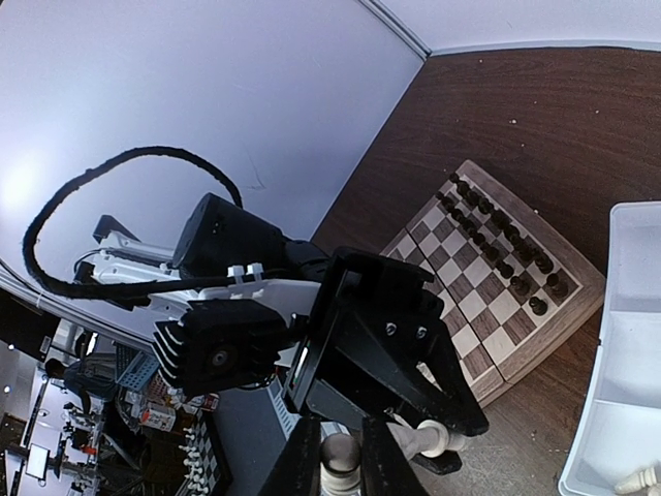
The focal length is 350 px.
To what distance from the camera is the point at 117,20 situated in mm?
521

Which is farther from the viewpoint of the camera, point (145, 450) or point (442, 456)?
point (145, 450)

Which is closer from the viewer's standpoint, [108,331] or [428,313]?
[428,313]

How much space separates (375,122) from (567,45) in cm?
49.4

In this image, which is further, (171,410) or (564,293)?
(171,410)

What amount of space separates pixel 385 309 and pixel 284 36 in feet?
2.349

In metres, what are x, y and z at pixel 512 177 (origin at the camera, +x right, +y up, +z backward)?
(0.245, 0.094, -0.436)

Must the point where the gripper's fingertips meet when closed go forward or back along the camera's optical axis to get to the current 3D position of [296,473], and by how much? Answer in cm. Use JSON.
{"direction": "back", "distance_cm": 2.9}

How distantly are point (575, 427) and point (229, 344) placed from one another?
1.056 feet

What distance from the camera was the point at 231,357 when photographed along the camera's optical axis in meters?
0.134

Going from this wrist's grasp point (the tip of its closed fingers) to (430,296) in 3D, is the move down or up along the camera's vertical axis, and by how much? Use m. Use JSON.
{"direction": "up", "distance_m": 0.026}

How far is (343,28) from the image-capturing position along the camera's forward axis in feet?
2.360

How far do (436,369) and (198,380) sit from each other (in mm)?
111

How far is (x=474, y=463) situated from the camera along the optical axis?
1.012 ft

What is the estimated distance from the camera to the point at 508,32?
52.9 cm

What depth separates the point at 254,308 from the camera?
0.143 meters

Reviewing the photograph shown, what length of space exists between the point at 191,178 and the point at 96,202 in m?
0.226

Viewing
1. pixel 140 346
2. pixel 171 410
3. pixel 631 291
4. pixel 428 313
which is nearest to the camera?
pixel 428 313

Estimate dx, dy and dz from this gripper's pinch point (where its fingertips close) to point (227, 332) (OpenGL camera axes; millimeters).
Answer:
(-43, 21, -37)

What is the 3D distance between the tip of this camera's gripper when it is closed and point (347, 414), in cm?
6.3

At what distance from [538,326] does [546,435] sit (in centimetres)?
11.3

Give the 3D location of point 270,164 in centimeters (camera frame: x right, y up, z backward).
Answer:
(-14.8, 18.2, -76.9)

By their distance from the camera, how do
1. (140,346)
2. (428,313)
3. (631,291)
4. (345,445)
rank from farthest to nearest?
(140,346), (631,291), (428,313), (345,445)

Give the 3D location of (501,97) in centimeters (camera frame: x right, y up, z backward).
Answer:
(28.0, 24.9, -51.1)

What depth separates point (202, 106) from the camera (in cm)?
66.7

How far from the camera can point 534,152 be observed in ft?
1.378

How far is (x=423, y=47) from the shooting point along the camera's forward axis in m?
0.778
